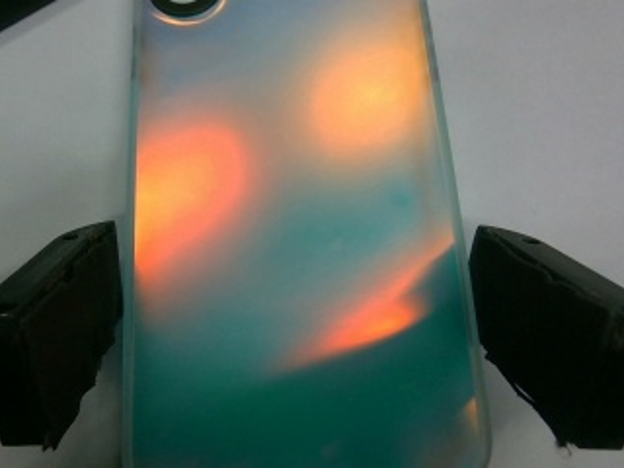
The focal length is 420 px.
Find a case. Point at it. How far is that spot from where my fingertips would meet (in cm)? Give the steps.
Where the fingertips would meet: at (292, 258), depth ≈ 11.2 cm
Case: at (289, 195), depth ≈ 8.5 cm
Forward = object depth - fingertip depth = 8.5 - 11.2 = -2.7 cm
Right of the fingertips ≈ -0.3 cm
Down from the fingertips ≈ -1.4 cm
Straight-line distance = √(forward² + right² + down²) = √((-2.7)² + (-0.3)² + (-1.4)²) = 3.1 cm
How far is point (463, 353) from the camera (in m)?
0.080
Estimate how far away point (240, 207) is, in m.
0.084
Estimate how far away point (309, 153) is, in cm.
8.7
